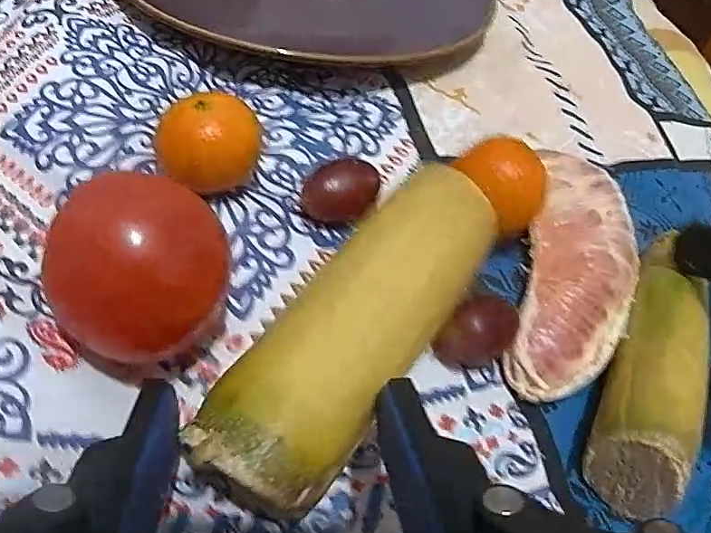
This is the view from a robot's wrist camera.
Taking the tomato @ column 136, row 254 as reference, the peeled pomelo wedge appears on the right side in the photo.
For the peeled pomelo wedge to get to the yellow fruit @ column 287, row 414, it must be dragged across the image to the left.
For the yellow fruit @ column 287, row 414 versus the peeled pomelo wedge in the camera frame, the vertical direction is down.
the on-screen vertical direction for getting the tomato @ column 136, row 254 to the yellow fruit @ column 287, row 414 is down
